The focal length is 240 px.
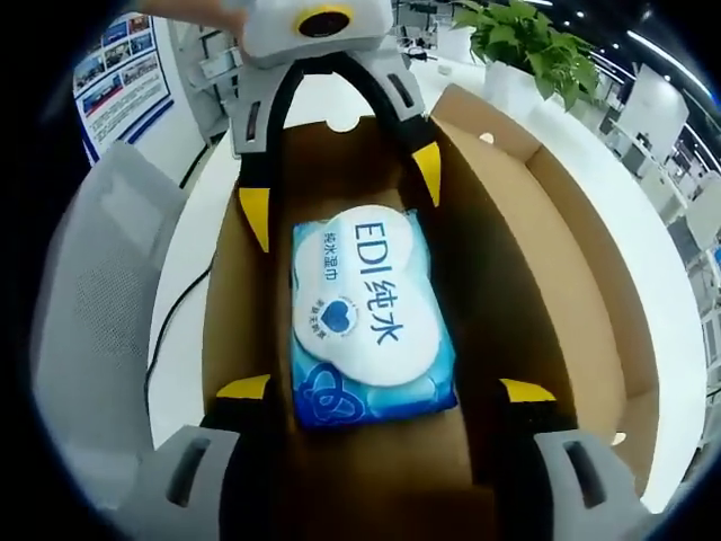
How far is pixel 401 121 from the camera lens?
0.403ft

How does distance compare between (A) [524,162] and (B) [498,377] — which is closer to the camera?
(B) [498,377]

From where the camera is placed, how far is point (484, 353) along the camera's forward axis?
0.433 ft

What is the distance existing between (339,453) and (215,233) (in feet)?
0.80

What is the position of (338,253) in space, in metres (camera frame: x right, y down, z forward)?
(-0.023, -0.012, 0.132)

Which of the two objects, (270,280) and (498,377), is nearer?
(498,377)

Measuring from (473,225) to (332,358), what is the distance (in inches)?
4.38

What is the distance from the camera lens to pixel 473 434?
0.13m

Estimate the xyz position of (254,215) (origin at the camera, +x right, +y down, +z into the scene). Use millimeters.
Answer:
(-76, -36, 127)

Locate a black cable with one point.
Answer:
(166,324)

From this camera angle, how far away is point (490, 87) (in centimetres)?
39.1

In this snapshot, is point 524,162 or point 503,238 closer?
point 503,238

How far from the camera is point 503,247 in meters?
0.12

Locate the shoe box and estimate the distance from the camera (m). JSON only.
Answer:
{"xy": [552, 281], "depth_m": 0.102}

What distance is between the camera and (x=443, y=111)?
0.17m

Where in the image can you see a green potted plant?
(530, 52)

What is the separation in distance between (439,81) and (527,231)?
649mm

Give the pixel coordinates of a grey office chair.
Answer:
(96, 281)

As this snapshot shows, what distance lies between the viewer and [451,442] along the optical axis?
0.431 ft

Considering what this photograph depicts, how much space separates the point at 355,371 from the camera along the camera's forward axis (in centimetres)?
10.2

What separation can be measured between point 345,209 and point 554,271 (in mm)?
186
